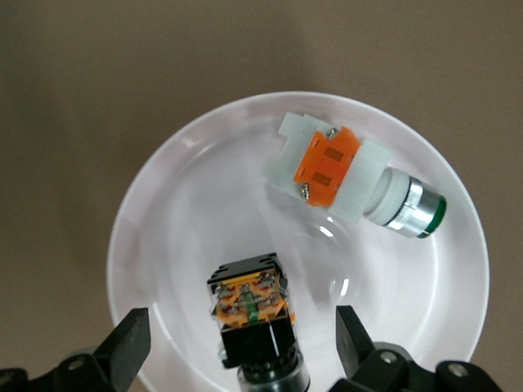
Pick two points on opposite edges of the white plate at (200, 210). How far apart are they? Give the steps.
Physical size ≈ 18.0 cm
Opposite edges: (110, 242), (485, 242)
Apparent size = 485 − 110 = 375 px
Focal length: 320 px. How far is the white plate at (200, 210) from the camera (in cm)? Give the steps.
Distance from the camera = focal length × physical size / apparent size = 320 × 18.0 / 375 = 15.4 cm
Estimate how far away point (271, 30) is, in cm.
16.2
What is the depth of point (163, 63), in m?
0.166
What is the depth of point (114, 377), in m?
0.113
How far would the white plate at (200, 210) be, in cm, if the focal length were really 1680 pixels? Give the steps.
Distance from the camera = focal length × physical size / apparent size = 1680 × 18.0 / 375 = 80.6 cm
